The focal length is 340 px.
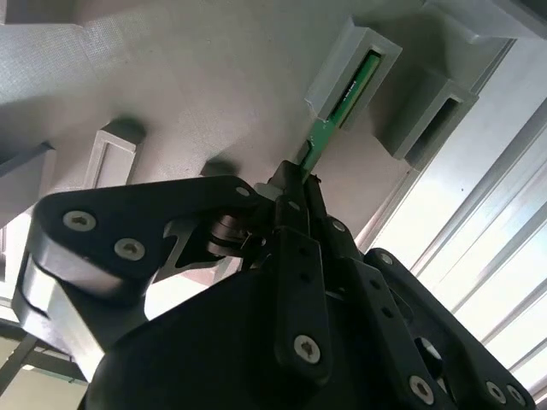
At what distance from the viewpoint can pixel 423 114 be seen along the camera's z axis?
12.9 centimetres

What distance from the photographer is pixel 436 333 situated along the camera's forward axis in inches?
3.92

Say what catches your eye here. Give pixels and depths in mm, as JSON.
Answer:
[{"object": "slotted grey block", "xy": [359, 51], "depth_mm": 119}]

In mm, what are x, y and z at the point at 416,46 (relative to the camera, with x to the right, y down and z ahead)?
(60, -64, 138)

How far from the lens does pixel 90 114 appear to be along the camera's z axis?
0.502 feet

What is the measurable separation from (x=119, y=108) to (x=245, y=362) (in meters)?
0.130

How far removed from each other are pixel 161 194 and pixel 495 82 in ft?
0.494

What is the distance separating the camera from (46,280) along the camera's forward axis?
71 mm

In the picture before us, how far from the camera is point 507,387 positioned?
85 millimetres

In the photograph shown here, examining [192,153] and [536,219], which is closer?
[192,153]

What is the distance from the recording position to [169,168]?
16.5 cm

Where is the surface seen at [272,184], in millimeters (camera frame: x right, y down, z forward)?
(0, -8, 154)

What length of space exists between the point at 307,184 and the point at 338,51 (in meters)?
0.055

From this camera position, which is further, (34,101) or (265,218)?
(34,101)

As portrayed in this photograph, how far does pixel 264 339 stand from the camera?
6.9cm

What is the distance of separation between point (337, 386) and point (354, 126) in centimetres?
11.5

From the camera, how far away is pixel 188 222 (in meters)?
0.098

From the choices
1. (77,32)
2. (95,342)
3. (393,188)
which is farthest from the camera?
(393,188)
